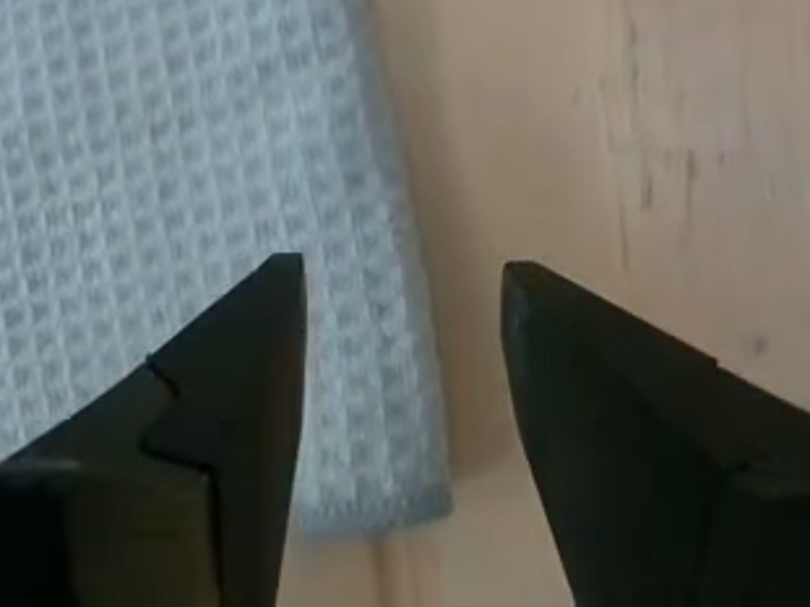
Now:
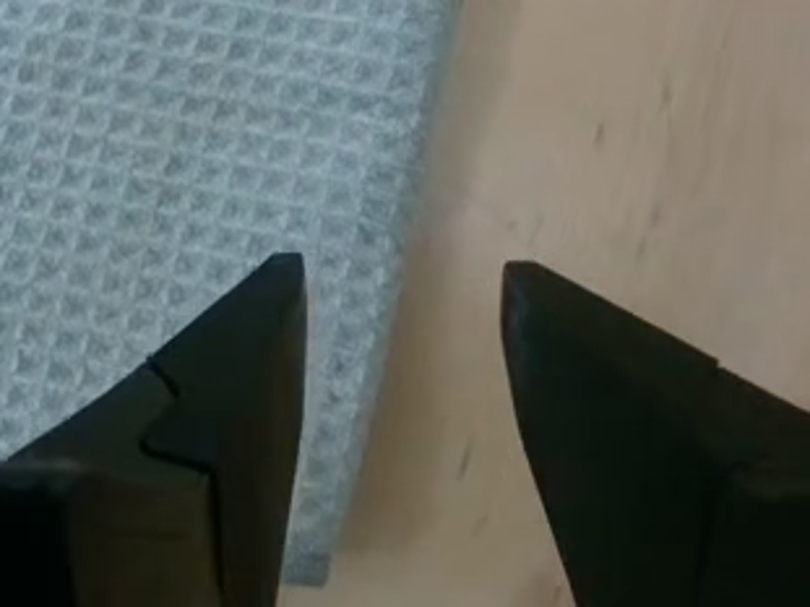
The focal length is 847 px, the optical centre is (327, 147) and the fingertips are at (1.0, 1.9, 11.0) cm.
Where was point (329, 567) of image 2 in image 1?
[450, 496]
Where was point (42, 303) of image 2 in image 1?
[110, 361]
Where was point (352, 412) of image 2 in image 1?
[410, 345]
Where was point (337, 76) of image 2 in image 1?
[266, 46]
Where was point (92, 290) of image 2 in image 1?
[144, 331]
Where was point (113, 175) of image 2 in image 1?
[120, 224]
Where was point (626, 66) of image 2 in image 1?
out of view
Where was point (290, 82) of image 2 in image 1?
[229, 72]
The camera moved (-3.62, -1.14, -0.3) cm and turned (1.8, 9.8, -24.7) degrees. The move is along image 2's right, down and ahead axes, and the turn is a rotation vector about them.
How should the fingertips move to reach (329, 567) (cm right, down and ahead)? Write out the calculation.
In image 1: (450, 496)
Lens distortion: small
Corrected for the turn = (450, 496) rotated by (-1.8, -9.8, 24.7) degrees = (144, 518)
Disparity in x = 144 - 329 = -185 px
Pixels from centre = 144 - 327 = -183 px
Depth = (focal length * move right - pixels from centre * move ahead) / disparity = (847 * (-3.62) - (-183) * (-0.3)) / (-185) = (-3066.14 - 54.9) / (-185) = -3121.04 / (-185) = 16.9 cm
Right of the camera = (x - centre x) * depth / focal length = (329 - 327) * 16.9 / 847 = 0.0 cm
Down from the camera = (y - centre y) * depth / focal length = (567 - 147) * 16.9 / 847 = 8.4 cm
From the fingertips = (right, down, depth) - fingertips = (0.0, 8.4, 16.9) - (1.0, 1.9, 11.0) = (-1.0, 6.5, 5.9) cm
Between the fingers? no
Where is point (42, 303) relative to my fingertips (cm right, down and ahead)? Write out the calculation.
In image 1: (110, 361)
Lens distortion: small
Corrected for the turn = (110, 361) rotated by (-1.8, -9.8, 24.7) degrees = (-134, 253)
Disparity in x = -134 - 42 = -176 px
Pixels from centre = -134 - 327 = -461 px
Depth = (focal length * move right - pixels from centre * move ahead) / disparity = (847 * (-3.62) - (-461) * (-0.3)) / (-176) = (-3066.14 - 138.3) / (-176) = -3204.44 / (-176) = 18.2 cm
Right of the camera = (x - centre x) * depth / focal length = (42 - 327) * 18.2 / 847 = -6.1 cm
Down from the camera = (y - centre y) * depth / focal length = (303 - 147) * 18.2 / 847 = 3.4 cm
From the fingertips = (right, down, depth) - fingertips = (-6.1, 3.4, 18.2) - (1.0, 1.9, 11.0) = (-7.1, 1.5, 7.2) cm
Between the fingers? no
